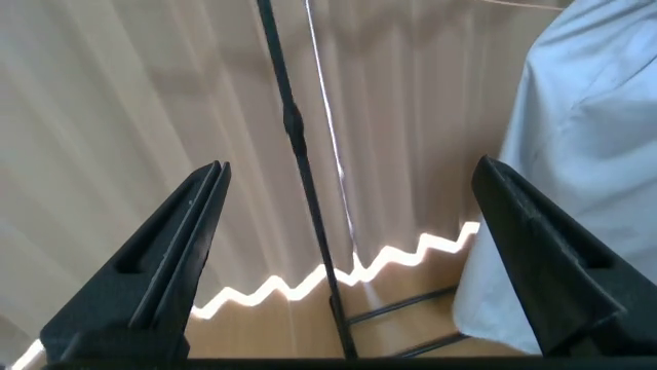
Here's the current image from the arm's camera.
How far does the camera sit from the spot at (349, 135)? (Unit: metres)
0.869 metres
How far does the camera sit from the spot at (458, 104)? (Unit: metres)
0.875 metres
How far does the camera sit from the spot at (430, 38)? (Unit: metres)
0.752 metres
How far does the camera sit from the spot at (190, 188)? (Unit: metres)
0.142 metres
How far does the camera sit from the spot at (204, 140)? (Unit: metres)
0.804 metres
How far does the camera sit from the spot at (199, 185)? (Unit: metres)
0.143 metres
